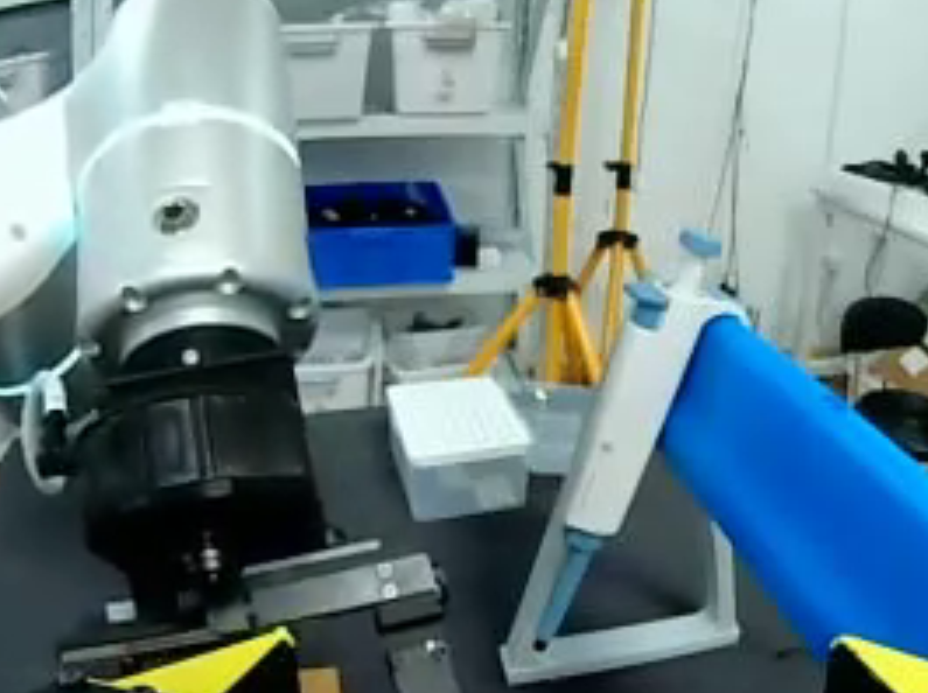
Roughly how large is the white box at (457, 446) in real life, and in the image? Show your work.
Real size ≈ 11.0 cm
Endpoints: (393, 456), (525, 437)
Size in pixels = √((525 - 393)² + (456 - 437)²) = 133 px
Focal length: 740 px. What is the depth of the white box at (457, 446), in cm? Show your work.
Distance = focal length · real size / size in pixels = 740 · 11.0 / 133 = 61.2 cm
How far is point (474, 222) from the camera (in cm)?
237.7
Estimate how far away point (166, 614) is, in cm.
20.4
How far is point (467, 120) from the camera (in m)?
1.711
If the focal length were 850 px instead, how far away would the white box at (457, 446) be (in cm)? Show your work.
Distance = focal length · real size / size in pixels = 850 · 11.0 / 133 = 70.3 cm
